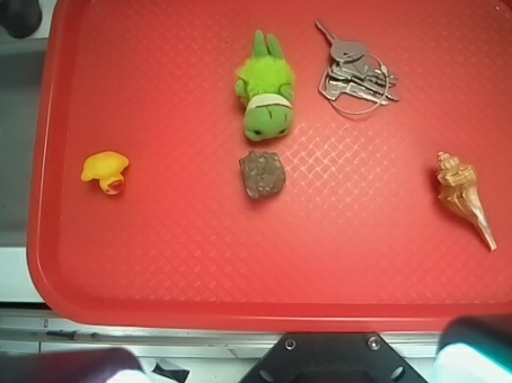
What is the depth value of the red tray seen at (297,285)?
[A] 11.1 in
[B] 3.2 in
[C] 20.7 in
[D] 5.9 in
A
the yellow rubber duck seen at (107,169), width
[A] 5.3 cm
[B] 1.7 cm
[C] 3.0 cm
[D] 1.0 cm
C
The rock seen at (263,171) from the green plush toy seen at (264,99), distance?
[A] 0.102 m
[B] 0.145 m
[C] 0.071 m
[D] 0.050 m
D
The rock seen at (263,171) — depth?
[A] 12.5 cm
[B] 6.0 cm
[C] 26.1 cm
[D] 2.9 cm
C
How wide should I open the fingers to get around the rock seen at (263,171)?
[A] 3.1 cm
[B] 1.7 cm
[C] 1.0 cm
A
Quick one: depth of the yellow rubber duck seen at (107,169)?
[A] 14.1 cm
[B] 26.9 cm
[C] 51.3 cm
B
